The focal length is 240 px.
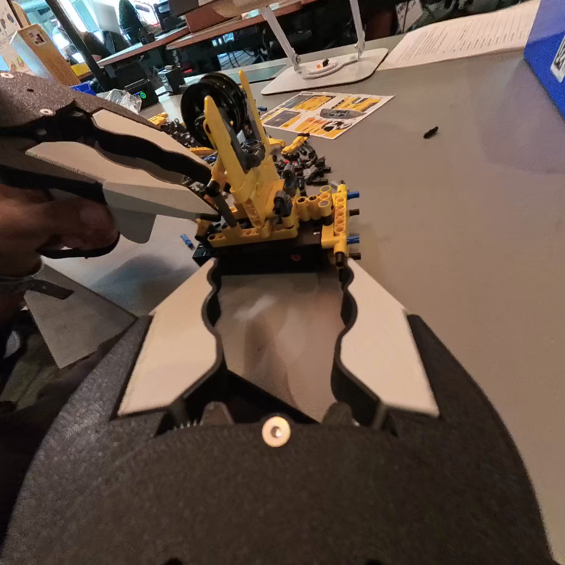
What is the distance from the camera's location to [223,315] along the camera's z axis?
17.9cm

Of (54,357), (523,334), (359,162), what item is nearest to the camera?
(523,334)

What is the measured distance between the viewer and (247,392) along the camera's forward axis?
0.477 feet

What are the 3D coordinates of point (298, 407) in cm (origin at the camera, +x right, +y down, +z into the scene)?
(0.9, 6.8, 12.8)

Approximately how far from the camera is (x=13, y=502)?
0.15 meters

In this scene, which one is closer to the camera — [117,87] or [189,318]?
[189,318]

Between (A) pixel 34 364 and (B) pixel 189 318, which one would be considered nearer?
(B) pixel 189 318

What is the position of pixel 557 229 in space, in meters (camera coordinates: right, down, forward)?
(0.178, -0.035, 0.154)

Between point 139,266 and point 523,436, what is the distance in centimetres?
29.6

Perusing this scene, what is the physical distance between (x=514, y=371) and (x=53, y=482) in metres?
0.17

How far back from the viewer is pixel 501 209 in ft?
0.57

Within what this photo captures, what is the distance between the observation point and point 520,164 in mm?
197

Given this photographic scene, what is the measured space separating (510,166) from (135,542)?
30.3cm

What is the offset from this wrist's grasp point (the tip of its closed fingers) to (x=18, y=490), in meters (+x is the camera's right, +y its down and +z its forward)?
(-0.174, 0.152, 0.004)

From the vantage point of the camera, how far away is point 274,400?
0.452 ft

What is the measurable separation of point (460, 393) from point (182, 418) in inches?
2.95

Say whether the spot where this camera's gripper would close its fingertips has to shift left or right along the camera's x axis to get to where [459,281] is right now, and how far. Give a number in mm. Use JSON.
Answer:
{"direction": "right", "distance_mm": 111}

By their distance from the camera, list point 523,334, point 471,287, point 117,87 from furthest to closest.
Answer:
1. point 117,87
2. point 471,287
3. point 523,334

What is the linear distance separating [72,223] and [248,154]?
13.4cm

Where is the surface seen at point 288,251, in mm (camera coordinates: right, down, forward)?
(4, -22, 165)

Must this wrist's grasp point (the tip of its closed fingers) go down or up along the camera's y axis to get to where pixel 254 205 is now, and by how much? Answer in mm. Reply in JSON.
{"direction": "up", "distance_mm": 33}

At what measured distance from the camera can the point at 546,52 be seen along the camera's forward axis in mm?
255

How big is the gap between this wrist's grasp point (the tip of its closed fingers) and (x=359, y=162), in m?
0.18

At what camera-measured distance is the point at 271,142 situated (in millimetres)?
312

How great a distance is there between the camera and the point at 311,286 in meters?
0.17

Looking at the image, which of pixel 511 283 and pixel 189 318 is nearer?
pixel 189 318

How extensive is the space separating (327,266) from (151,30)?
160.51 inches
